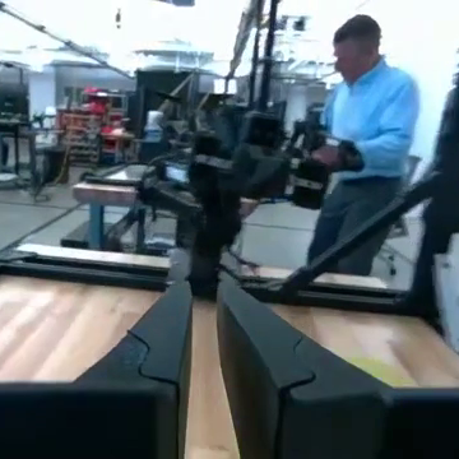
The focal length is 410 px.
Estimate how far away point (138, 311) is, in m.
0.638
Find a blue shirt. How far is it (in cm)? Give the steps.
Position in the image: (374, 106)
Endpoints: (368, 71), (374, 177)
Apparent size = sqrt((374 - 368)^2 + (177 - 71)^2) = 106 px
Real size ≈ 44.6 cm
Depth = focal length * real size / apparent size = 410 * 44.6 / 106 = 172.5 cm
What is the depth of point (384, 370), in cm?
51.5
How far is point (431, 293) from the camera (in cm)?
66.4
